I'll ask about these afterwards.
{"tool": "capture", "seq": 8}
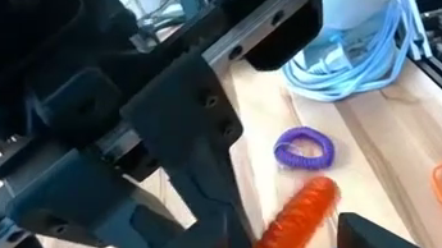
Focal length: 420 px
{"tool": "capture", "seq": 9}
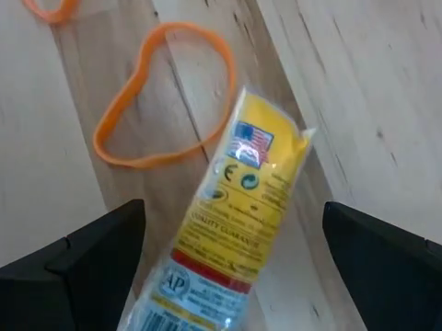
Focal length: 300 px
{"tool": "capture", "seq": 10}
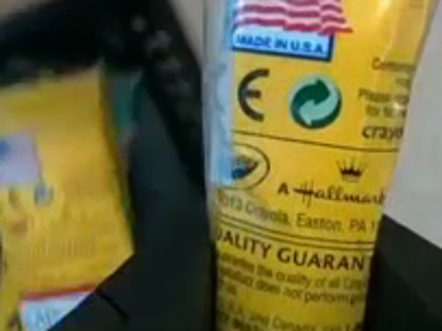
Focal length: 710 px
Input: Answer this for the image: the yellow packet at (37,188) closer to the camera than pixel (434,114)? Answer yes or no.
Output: yes
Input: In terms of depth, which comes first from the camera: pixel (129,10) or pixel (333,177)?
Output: pixel (333,177)
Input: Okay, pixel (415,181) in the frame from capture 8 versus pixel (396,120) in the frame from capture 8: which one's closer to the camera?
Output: pixel (415,181) in the frame from capture 8
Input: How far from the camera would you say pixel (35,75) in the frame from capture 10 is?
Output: 18.1 centimeters
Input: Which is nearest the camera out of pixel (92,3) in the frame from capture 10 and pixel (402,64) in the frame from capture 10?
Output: pixel (402,64) in the frame from capture 10
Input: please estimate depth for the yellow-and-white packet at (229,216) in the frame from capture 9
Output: 9.7 centimeters
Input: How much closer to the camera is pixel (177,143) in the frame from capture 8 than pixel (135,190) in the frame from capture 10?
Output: 7.3 centimeters
